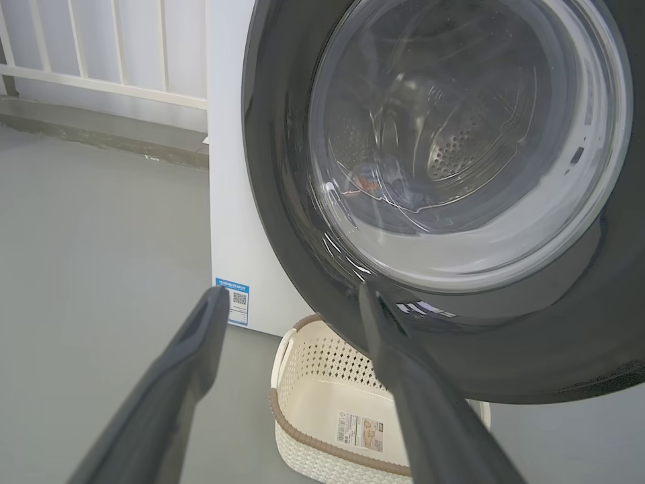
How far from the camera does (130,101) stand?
3.821ft

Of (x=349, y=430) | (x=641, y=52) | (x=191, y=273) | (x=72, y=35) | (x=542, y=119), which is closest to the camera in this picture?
(x=641, y=52)

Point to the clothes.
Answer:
[392, 190]

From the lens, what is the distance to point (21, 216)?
2.605ft

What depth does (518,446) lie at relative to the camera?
21.43 inches

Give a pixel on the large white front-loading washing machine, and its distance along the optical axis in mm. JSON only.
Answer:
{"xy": [236, 201], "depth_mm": 481}

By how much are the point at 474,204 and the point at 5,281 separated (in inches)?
34.65

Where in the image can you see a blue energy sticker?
(233, 302)

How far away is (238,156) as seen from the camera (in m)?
0.44

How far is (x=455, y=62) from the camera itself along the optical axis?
37.8 centimetres

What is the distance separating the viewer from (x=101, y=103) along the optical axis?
1.19m

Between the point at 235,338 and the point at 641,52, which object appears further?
the point at 235,338

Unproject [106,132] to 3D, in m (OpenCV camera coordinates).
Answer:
(-0.772, -0.392, 1.103)

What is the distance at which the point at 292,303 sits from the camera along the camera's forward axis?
574mm

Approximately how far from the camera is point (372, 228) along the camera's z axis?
1.533 feet

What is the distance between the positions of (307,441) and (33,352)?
0.49 metres

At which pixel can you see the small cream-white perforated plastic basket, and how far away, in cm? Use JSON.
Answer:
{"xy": [311, 363], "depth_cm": 57.1}

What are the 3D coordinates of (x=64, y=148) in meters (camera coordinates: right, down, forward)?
(-0.972, -0.351, 1.149)

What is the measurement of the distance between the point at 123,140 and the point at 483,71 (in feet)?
3.83

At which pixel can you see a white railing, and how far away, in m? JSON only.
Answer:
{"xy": [76, 47], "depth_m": 1.047}

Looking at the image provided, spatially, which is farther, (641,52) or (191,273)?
(191,273)

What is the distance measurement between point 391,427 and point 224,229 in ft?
1.36
